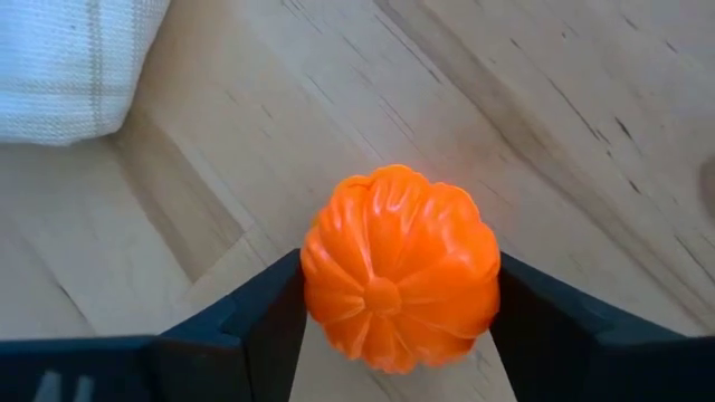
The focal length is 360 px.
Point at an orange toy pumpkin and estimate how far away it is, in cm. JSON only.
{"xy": [399, 284], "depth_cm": 8.3}
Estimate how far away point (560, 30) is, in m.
0.097
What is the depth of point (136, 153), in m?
0.137
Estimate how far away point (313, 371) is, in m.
0.126
